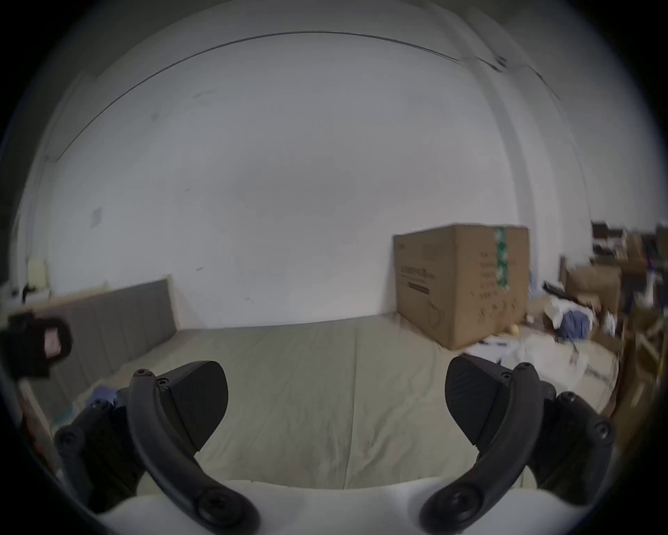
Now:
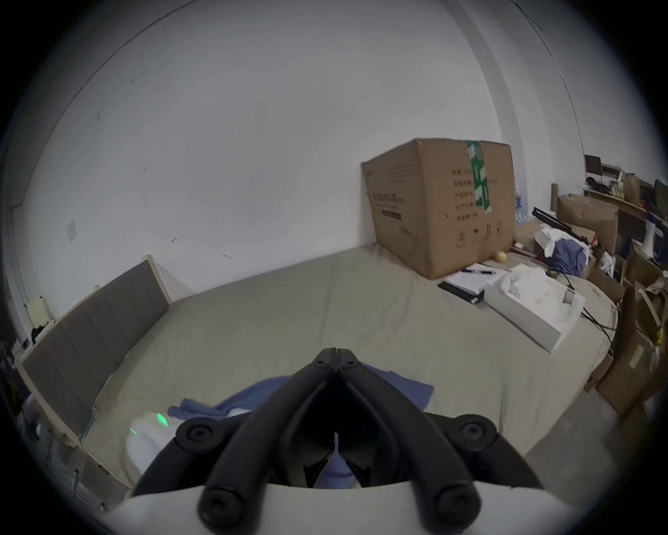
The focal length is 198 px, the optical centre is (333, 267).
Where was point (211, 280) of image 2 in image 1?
[227, 318]
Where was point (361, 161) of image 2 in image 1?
[393, 234]
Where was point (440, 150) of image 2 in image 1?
[472, 235]
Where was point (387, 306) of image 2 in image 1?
[414, 373]
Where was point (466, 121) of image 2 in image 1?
[487, 200]
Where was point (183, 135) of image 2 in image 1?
[231, 170]
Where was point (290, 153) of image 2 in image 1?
[330, 215]
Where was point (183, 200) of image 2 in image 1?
[218, 233]
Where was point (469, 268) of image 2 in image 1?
[486, 340]
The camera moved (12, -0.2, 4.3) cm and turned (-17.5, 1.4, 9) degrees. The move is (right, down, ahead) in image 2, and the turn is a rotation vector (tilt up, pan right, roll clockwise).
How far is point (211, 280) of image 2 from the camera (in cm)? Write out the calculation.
Same point in image 1: (227, 318)
Lens distortion: too large to triangulate
Depth ≈ 112.2 cm
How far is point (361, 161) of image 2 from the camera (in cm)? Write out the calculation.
Same point in image 1: (393, 234)
Lens distortion: too large to triangulate
Depth ≈ 104.5 cm
